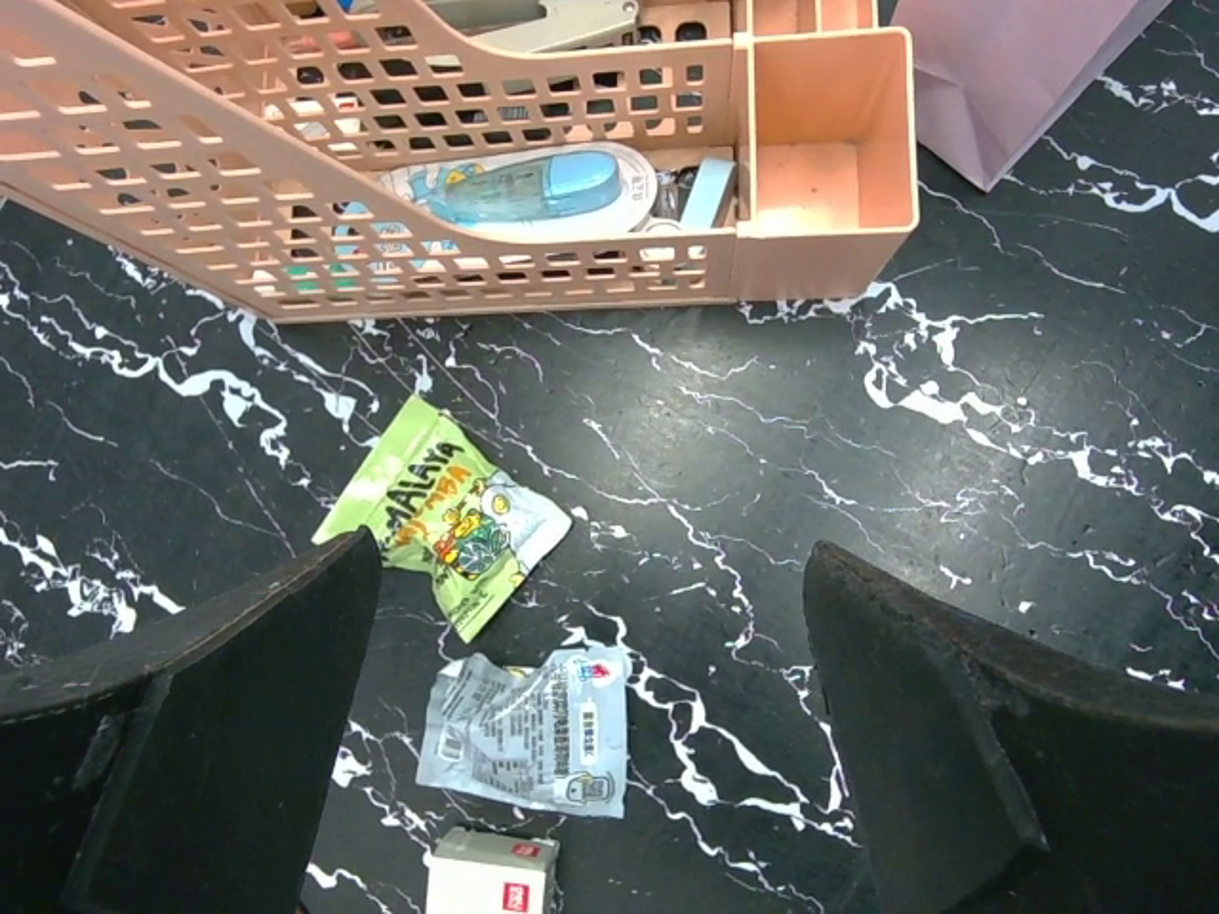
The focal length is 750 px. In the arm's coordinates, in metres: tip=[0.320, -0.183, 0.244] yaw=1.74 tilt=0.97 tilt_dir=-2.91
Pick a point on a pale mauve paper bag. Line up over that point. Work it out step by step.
Pale mauve paper bag: at (1000, 65)
Going straight down, the gripper lands at: (639, 546)
Error right in the picture: about 0.152 m
Error up in the picture: about 0.195 m
Picture right, in the arm's axes = (cos(yaw), sin(yaw)) = (cos(1.74), sin(1.74)) = (-0.168, 0.986)
Picture up, in the arm's axes = (-sin(yaw), cos(yaw)) = (-0.986, -0.168)
Move = error right * picture right + error up * picture up = 0.152 * (-0.168, 0.986) + 0.195 * (-0.986, -0.168) = (-0.218, 0.117) m
Target = tip + move = (0.320, -0.183) + (-0.218, 0.117) = (0.102, -0.066) m
Distance to move = sqrt((-0.218)^2 + 0.117^2) = 0.247 m
Lined up already (within 0.02 m)? 0.247 >= 0.02, so no
